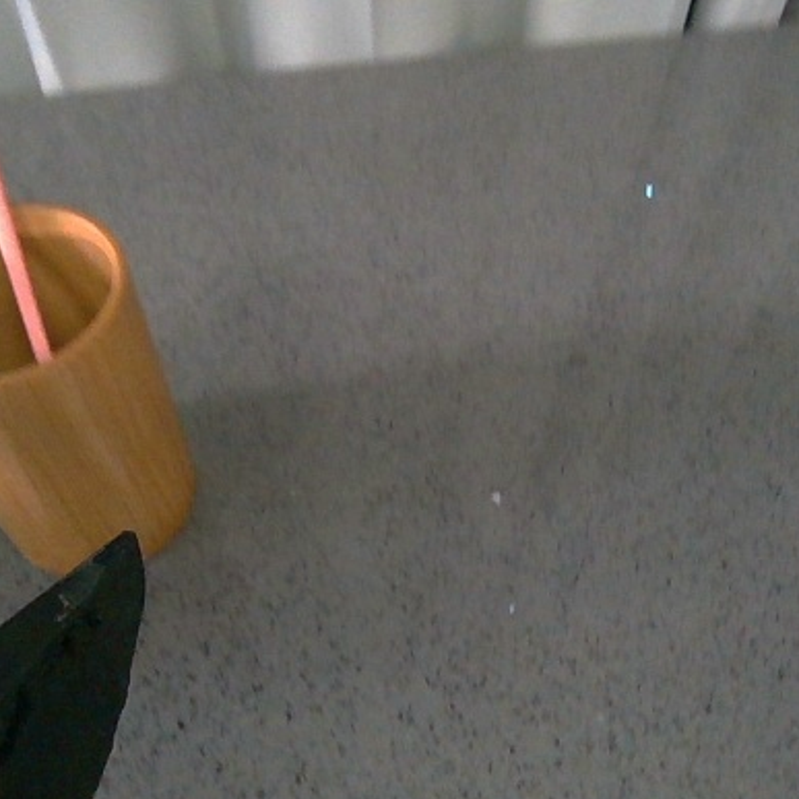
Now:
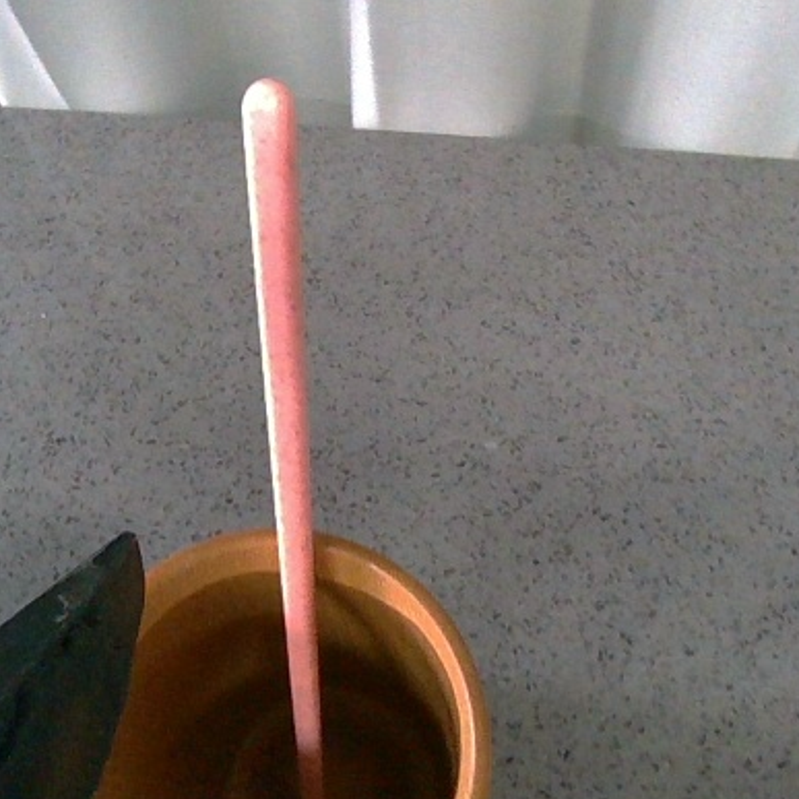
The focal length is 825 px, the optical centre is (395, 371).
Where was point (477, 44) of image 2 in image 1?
[119, 6]
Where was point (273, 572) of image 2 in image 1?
out of view
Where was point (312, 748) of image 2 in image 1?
[47, 352]
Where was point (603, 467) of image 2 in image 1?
[263, 259]
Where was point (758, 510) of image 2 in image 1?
[370, 261]
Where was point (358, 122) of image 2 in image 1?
[45, 88]
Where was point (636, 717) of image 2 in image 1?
[304, 388]
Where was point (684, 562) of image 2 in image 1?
[324, 299]
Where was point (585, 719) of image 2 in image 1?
[270, 398]
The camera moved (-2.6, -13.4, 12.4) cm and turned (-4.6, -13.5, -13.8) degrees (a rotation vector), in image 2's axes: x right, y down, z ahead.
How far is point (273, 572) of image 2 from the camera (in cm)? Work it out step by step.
Match in image 1: out of view, so can't triangulate
Estimated depth ≈ 16.8 cm
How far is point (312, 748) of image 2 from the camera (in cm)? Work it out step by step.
Match in image 1: (47, 352)
Lens distortion: small
Without the rotation = (47, 352) rotated by (4.6, 13.5, 13.8) degrees = (276, 234)
Disparity in y = 234 - 748 = -514 px
Pixels from centre = 234 - 371 = -137 px
Depth = (focal length * move down - pixels from centre * move ahead) / disparity = (825 * (-13.4) - (-137) * 12.4) / (-514) = (-11055 - (-1698.8)) / (-514) = -9356.2 / (-514) = 18.2 cm
